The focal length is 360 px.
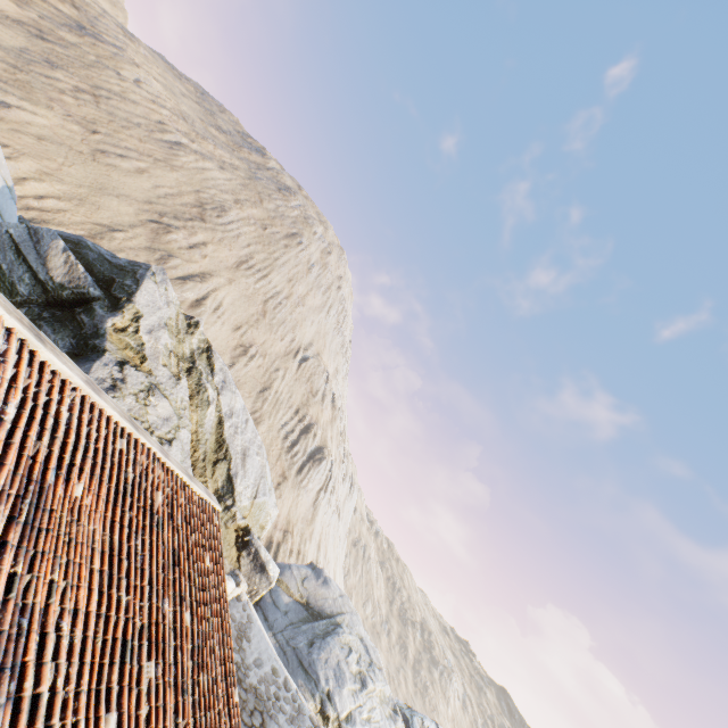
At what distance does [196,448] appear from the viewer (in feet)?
48.1

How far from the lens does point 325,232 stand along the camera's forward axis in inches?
3110

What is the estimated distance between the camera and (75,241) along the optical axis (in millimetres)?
16078

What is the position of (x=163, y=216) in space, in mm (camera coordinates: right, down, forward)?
(-19460, -14278, 35281)

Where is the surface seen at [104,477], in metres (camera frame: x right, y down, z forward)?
(-3.46, 1.51, 4.84)

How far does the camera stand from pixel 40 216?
24.0m

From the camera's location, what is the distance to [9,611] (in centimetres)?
303

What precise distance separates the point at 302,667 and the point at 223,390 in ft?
37.6

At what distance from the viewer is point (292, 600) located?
17.1m

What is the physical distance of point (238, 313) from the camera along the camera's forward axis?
41719 millimetres

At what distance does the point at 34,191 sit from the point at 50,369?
29.5 meters

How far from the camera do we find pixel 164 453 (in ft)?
22.7

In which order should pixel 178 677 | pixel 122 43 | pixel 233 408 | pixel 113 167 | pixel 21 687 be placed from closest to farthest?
pixel 21 687 < pixel 178 677 < pixel 233 408 < pixel 113 167 < pixel 122 43

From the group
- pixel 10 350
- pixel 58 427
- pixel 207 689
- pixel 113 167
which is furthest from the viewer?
pixel 113 167

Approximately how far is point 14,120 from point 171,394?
27943 millimetres

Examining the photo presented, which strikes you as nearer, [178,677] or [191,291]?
[178,677]

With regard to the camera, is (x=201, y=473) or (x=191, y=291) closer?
(x=201, y=473)

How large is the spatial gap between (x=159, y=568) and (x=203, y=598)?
170cm

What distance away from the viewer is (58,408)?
444 cm

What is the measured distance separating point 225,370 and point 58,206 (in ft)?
66.8

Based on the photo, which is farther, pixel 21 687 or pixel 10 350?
pixel 10 350

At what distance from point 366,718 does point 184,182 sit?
4857 cm

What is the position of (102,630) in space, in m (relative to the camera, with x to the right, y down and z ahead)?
(-2.90, 2.96, 4.04)
